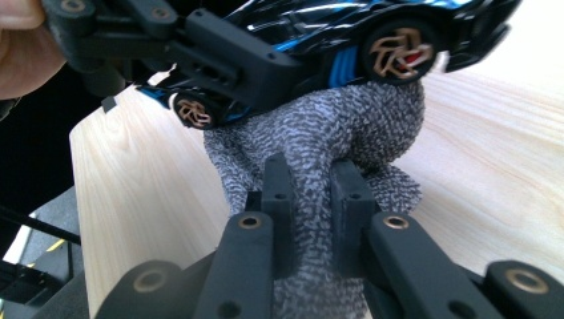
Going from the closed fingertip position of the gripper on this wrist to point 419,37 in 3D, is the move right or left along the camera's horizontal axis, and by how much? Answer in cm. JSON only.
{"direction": "right", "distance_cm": 3.1}

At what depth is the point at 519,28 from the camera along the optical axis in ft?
0.749

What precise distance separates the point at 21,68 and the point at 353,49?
0.160 meters

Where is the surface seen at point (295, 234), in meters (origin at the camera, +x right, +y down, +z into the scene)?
(0.004, 0.022, 0.083)

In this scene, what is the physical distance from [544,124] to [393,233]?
0.174 m

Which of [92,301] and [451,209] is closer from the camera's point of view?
[451,209]

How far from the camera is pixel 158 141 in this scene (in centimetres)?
32.3

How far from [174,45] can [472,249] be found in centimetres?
16.4

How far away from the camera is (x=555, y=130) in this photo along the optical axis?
6.61 inches

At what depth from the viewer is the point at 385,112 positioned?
0.094 meters

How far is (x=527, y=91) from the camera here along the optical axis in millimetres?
190

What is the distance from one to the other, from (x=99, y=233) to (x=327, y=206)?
0.260 m

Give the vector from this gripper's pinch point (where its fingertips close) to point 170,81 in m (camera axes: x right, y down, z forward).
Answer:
(-0.056, -0.040, 0.012)

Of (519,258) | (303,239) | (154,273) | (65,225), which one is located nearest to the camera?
(154,273)

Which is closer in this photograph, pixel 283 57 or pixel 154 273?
pixel 154 273

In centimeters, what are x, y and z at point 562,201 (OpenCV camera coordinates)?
(14.1, 2.1, 14.5)

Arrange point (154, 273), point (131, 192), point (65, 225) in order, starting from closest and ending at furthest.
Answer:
point (154, 273), point (131, 192), point (65, 225)

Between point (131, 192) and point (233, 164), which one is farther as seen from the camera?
point (131, 192)

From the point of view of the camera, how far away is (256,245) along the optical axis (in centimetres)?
6.2

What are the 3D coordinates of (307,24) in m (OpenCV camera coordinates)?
(0.009, -0.047, 0.100)

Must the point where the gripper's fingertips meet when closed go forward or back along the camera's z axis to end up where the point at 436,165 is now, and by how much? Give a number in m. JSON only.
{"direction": "forward", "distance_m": 0.069}

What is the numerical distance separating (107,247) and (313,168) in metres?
0.238

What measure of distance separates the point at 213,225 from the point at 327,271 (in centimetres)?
15.4

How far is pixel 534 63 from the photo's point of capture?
202 millimetres

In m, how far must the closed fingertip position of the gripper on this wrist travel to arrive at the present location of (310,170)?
0.025

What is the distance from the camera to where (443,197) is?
167 millimetres

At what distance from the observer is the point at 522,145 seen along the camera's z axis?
16.9 centimetres
